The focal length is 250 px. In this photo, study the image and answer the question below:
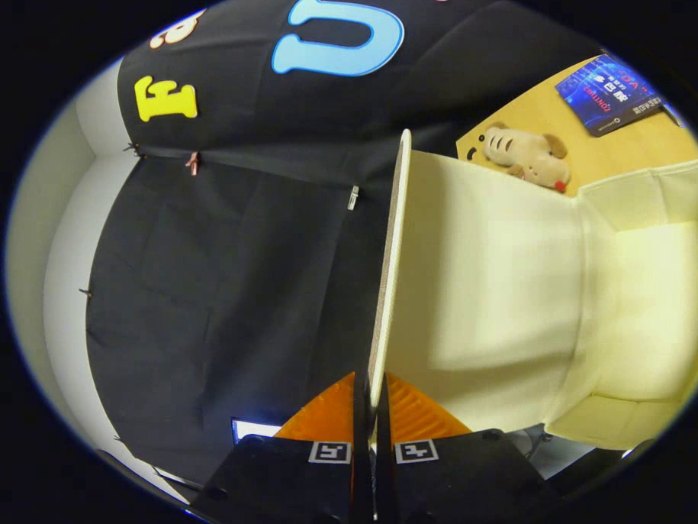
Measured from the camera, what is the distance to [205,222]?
776 mm

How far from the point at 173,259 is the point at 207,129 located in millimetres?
541

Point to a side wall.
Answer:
(648, 195)

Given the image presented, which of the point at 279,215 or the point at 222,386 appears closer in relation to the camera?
the point at 222,386

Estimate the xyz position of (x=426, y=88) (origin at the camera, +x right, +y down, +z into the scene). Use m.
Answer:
(0.192, -0.546, 0.497)

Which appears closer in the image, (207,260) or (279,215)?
(207,260)

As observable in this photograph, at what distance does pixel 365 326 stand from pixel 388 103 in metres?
0.81

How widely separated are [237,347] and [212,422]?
0.35m

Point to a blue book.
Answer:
(606, 92)

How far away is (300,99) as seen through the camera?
0.58 metres

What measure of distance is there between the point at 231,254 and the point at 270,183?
0.34m

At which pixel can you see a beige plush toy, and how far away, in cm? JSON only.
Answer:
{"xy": [528, 156], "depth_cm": 32.8}

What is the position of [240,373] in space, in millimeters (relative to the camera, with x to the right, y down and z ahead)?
(-354, 395, 670)

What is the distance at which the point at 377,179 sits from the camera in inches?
35.21

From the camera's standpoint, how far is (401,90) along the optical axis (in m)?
0.52

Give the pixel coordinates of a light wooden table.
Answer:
(641,145)

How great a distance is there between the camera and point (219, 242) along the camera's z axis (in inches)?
30.39

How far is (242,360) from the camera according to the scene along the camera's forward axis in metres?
0.68

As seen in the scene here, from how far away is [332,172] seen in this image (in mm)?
889

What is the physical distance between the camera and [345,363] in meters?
0.76

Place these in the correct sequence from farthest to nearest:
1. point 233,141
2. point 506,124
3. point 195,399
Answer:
point 233,141
point 195,399
point 506,124
